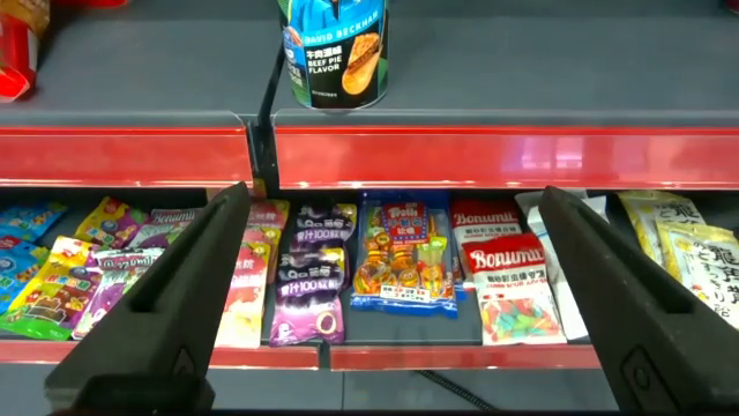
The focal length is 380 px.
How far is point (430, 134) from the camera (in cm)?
23.1
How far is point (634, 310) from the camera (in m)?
0.082
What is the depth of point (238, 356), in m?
0.570
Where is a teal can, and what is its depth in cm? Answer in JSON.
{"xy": [335, 52], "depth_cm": 20.8}
